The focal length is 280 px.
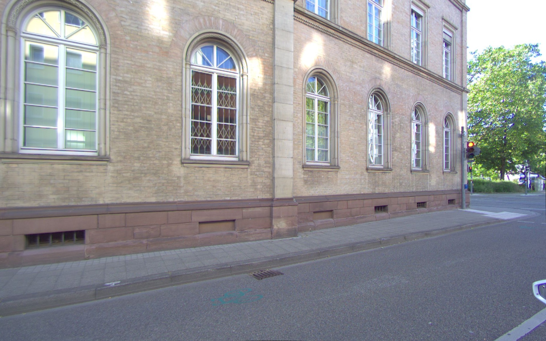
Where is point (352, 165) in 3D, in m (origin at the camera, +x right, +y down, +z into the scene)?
(2.58, -0.22, 9.32)

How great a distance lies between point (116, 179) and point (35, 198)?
124 cm

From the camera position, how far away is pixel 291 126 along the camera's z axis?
7.63 m

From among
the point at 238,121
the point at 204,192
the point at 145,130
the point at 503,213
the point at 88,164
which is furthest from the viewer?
the point at 503,213

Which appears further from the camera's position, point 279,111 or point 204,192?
point 279,111

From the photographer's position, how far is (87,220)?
505cm

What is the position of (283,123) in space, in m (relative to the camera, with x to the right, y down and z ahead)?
(0.22, -1.19, 7.06)

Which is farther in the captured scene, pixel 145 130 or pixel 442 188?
pixel 442 188

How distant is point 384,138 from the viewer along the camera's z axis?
10562 mm

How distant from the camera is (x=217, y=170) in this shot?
6.33m

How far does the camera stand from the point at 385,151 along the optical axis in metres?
10.6

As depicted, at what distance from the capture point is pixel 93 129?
5.38 meters

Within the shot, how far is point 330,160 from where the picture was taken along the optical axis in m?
8.76

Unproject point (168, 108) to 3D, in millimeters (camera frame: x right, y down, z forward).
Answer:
(-2213, -1278, 5836)

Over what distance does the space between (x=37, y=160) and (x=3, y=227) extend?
1.12m

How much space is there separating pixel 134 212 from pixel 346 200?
6.08 metres

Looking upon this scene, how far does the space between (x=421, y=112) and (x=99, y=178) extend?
12.4m

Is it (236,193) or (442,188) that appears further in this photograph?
(442,188)

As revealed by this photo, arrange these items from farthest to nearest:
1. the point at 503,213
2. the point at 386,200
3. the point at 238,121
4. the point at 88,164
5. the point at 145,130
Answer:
the point at 503,213 → the point at 386,200 → the point at 238,121 → the point at 145,130 → the point at 88,164

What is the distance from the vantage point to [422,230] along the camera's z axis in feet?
26.4

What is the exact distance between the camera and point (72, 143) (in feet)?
18.5

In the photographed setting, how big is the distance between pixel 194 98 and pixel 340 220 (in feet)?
17.8

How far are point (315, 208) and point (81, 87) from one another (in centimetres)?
614
